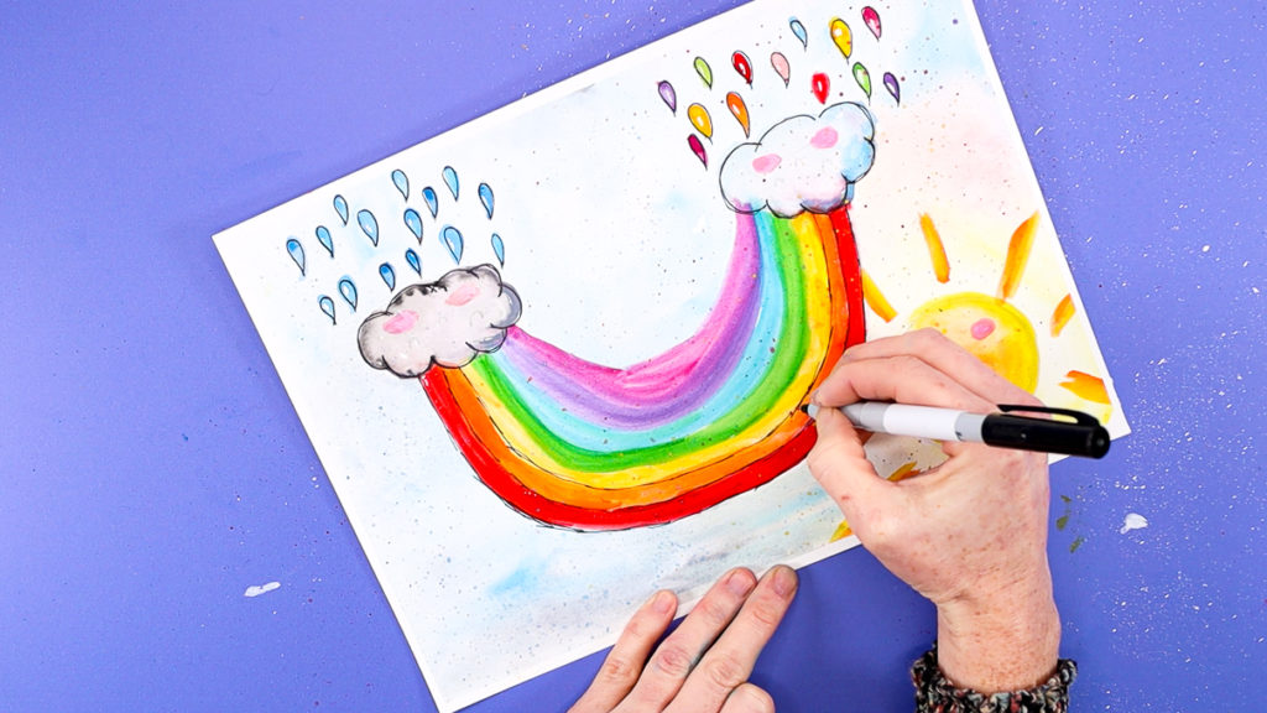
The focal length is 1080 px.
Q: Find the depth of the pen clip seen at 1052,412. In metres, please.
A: 0.472 m
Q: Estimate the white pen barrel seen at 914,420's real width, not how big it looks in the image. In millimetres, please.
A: 14 mm
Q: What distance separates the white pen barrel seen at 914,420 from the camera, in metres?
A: 0.499 m
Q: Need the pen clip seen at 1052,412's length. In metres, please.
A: 0.042 m
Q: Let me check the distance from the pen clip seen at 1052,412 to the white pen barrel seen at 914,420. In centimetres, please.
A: 6.0 cm
